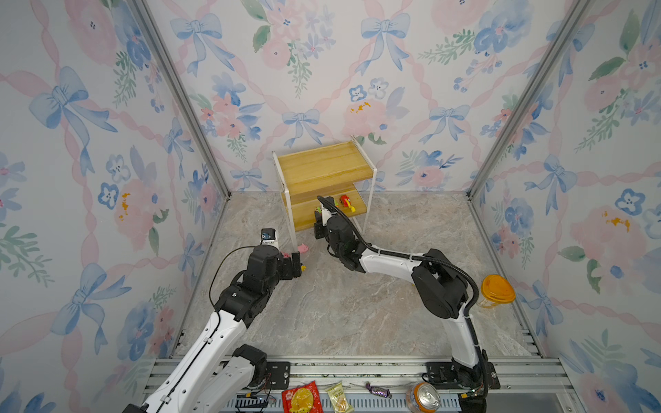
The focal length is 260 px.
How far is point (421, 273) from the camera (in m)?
0.54
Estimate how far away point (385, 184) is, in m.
1.25
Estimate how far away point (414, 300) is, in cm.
90.9
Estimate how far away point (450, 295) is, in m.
0.55
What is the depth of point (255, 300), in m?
0.54
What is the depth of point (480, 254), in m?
1.03
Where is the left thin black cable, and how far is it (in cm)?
(233, 250), 61.5 cm
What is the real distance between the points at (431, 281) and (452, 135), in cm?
74.1
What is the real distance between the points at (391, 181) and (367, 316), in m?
0.65
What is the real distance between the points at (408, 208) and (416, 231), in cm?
13.1
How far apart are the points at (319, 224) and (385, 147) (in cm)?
48.7
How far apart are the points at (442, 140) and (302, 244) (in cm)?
71.0
